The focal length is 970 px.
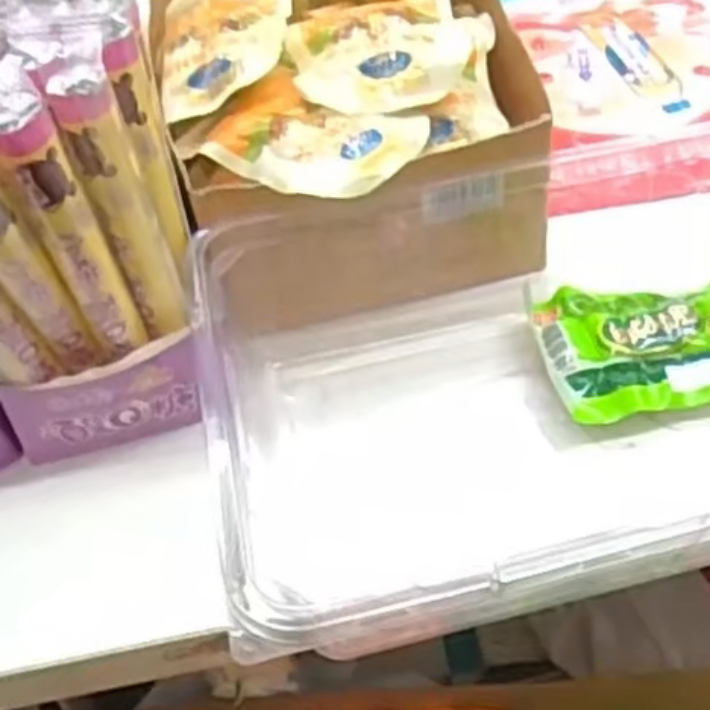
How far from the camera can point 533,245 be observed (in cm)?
41.2

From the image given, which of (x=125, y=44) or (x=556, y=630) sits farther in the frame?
(x=556, y=630)

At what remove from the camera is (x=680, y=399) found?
1.159 feet

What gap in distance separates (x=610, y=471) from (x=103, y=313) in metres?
0.19

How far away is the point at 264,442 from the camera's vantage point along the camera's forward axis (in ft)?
1.20

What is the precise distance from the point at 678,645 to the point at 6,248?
1.710 ft

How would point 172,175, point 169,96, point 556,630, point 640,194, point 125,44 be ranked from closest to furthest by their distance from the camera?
point 125,44 → point 172,175 → point 169,96 → point 640,194 → point 556,630

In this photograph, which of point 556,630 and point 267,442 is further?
point 556,630

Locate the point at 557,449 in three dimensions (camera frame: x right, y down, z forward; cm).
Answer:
(7.6, 3.6, 36.2)

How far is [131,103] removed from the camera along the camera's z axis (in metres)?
0.32

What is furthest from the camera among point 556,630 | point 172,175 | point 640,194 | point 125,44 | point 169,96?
point 556,630

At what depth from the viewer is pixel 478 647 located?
2.143ft

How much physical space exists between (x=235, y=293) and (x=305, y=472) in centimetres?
9.5

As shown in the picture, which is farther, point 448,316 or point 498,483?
point 448,316

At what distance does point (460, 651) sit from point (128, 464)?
0.35m

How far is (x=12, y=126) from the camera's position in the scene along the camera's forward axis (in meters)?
0.27

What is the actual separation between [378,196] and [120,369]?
0.11m

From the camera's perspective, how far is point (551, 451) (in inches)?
14.27

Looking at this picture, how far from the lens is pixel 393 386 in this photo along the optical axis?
38.8 cm

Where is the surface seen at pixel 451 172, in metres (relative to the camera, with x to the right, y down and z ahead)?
(0.037, -0.070, 0.368)

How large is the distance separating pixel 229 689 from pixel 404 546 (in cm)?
16.7

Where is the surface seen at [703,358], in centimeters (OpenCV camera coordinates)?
(13.2, 0.1, 36.1)

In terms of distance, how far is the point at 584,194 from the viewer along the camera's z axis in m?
0.46
